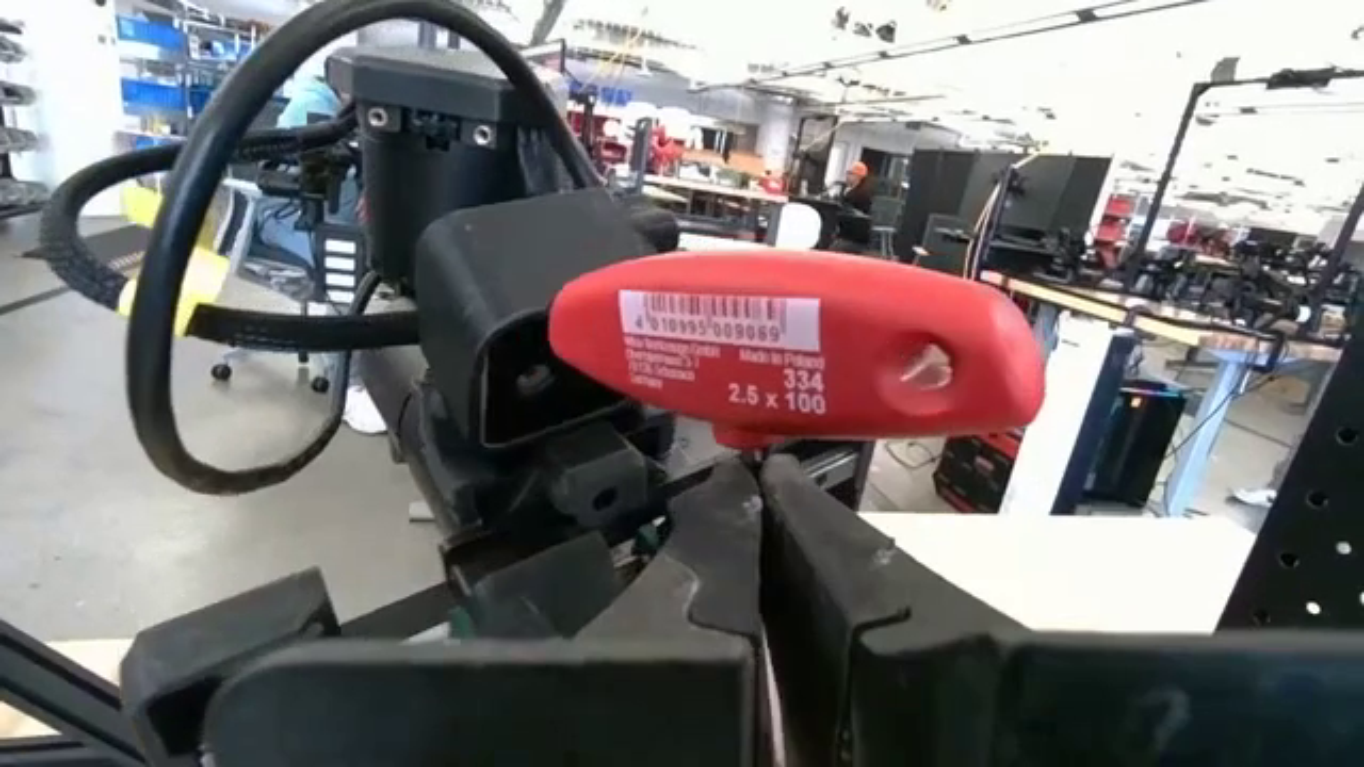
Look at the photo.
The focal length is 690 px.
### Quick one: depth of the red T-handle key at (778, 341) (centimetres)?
Roughly 9.2 centimetres

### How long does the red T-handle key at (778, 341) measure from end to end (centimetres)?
Roughly 7.0 centimetres

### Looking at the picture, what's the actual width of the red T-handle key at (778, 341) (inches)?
Roughly 1.0 inches

